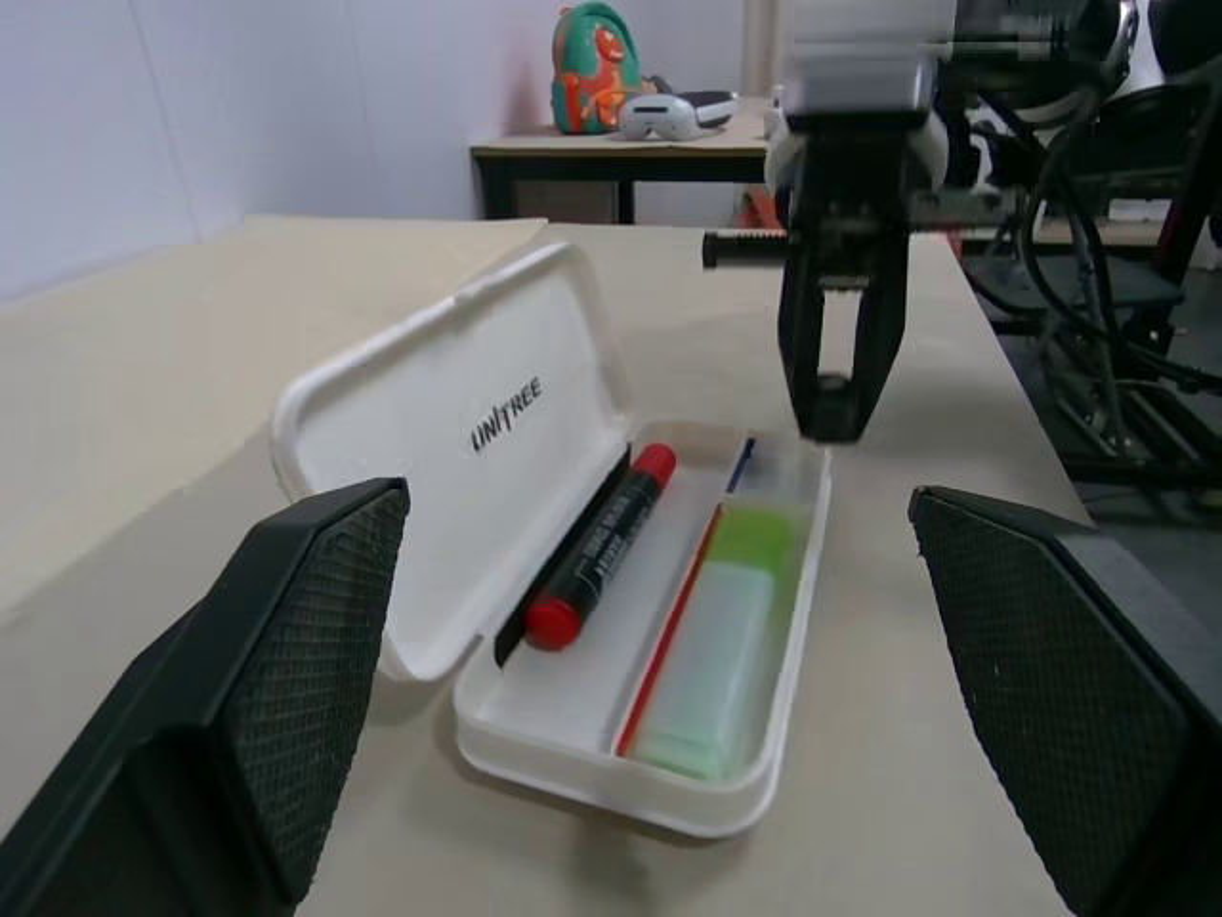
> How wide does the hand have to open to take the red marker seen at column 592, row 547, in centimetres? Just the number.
1.6
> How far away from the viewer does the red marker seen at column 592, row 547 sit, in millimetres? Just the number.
265
